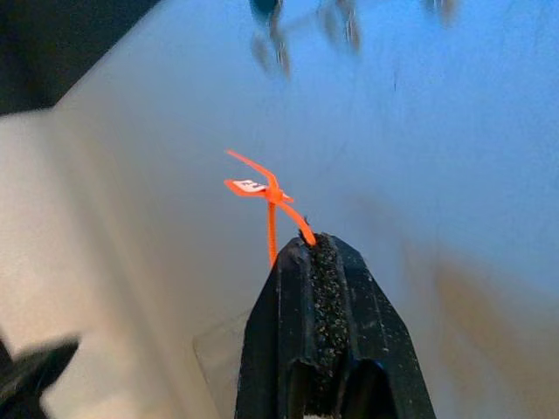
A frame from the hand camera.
direct distance the surface at (x=436, y=121)–the surface at (x=347, y=347): 12.4 cm
distance from camera to the surface at (x=417, y=99): 16.2 cm
farther from camera (the surface at (x=355, y=381) vs the surface at (x=469, y=70)): The surface at (x=469, y=70)
sensor-to-surface at (x=474, y=62) distance: 14.4 cm
camera-to-surface at (x=320, y=363) distance: 6.7 cm
the surface at (x=347, y=347) distance from lens: 6.8 cm
the surface at (x=436, y=121) distance to camera: 15.8 cm
direct distance the surface at (x=474, y=62)–the surface at (x=417, y=99): 2.6 cm
